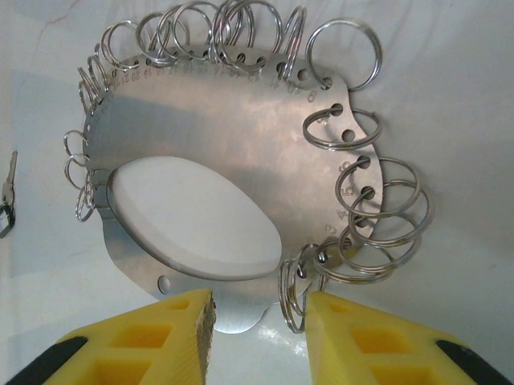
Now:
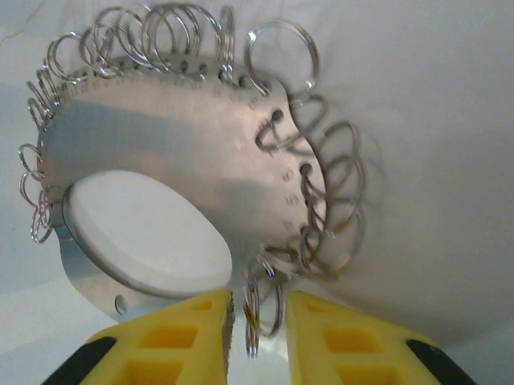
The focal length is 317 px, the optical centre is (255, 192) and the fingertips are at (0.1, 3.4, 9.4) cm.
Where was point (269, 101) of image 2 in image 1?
[328, 94]
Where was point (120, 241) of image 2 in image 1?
[165, 222]
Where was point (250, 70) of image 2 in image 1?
[310, 65]
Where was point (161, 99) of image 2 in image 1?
[215, 89]
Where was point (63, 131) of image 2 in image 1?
[110, 116]
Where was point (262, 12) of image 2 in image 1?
[330, 12]
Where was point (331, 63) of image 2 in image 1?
[394, 58]
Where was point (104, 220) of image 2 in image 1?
[148, 201]
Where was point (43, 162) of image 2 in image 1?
[89, 145]
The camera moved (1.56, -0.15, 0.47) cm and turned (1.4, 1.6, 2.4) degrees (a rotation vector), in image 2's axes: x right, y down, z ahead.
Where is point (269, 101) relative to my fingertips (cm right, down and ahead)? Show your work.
Match in image 1: (328, 94)
Lens distortion: small
Without the rotation = (328, 94) rotated by (-1.4, -1.6, -2.4) degrees = (314, 100)
Parallax in x = 314 − 269 = 45 px
Pixels from centre = 314 − 255 = 59 px
Depth = (focal length × move right − pixels from centre × move ahead) ÷ parallax = (317 × 1.56 − 59 × 0.47) ÷ 45 = (494.52 − 27.73) ÷ 45 = 466.79 ÷ 45 = 10.4 cm
Right of the camera = (x − centre x) × depth ÷ focal length = (269 − 255) × 10.4 ÷ 317 = 0.5 cm
Down from the camera = (y − centre y) × depth ÷ focal length = (101 − 192) × 10.4 ÷ 317 = -3.0 cm
Offset = (right, down, depth) − fingertips = (0.5, -3.0, 10.4) − (0.1, 3.4, 9.4) = (0.4, -6.4, 1.0) cm
Is that point where the fingertips would close? no
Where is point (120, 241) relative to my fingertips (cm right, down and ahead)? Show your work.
Match in image 1: (165, 222)
Lens distortion: small
Without the rotation = (165, 222) rotated by (-1.4, -1.6, -2.4) degrees = (157, 234)
Parallax in x = 157 − 120 = 37 px
Pixels from centre = 157 − 255 = -98 px
Depth = (focal length × move right − pixels from centre × move ahead) ÷ parallax = (317 × 1.56 − (-98) × 0.47) ÷ 37 = (494.52 − (-46.06)) ÷ 37 = 540.58 ÷ 37 = 14.6 cm
Right of the camera = (x − centre x) × depth ÷ focal length = (120 − 255) × 14.6 ÷ 317 = -6.2 cm
Down from the camera = (y − centre y) × depth ÷ focal length = (241 − 192) × 14.6 ÷ 317 = 2.3 cm
Offset = (right, down, depth) − fingertips = (-6.2, 2.3, 14.6) − (0.1, 3.4, 9.4) = (-6.3, -1.1, 5.2) cm
Is that point where the fingertips would close? no
